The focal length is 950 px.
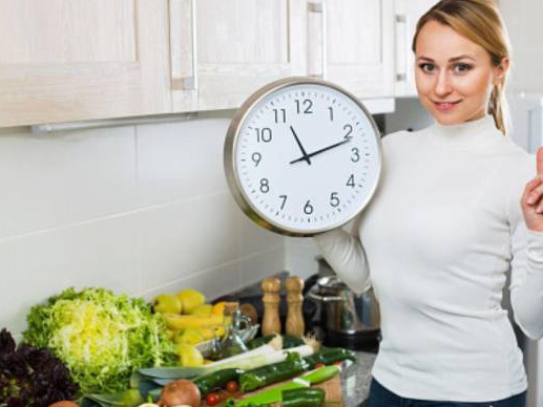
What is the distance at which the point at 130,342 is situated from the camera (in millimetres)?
2093

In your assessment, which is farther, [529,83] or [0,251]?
[529,83]

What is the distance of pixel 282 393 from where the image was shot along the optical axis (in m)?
1.97

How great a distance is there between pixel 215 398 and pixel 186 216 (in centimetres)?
77

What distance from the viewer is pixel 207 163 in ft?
8.98

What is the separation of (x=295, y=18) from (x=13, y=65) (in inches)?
35.9

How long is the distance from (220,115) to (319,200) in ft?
3.80

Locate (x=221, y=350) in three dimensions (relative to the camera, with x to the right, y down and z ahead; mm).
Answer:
(-121, 353, 2277)

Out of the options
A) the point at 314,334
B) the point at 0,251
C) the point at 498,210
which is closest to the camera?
the point at 498,210

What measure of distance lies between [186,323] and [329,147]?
2.88 ft

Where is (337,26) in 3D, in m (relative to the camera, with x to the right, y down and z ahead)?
(0.17, -0.45, 2.40)

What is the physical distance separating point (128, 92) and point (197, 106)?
23 cm

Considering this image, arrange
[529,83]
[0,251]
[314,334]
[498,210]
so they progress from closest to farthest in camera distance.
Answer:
[498,210], [0,251], [314,334], [529,83]

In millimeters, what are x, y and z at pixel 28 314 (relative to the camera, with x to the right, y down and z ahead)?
(-532, 243, 2096)

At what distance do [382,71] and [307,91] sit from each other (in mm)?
1061

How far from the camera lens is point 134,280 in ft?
8.03

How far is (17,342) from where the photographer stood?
2077mm

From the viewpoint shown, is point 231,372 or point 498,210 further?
point 231,372

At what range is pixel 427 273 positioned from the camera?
5.28 feet

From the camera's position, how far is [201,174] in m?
2.71

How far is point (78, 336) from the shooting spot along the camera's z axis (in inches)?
79.3

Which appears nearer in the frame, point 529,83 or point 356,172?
point 356,172

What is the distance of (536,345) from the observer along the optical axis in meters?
3.09
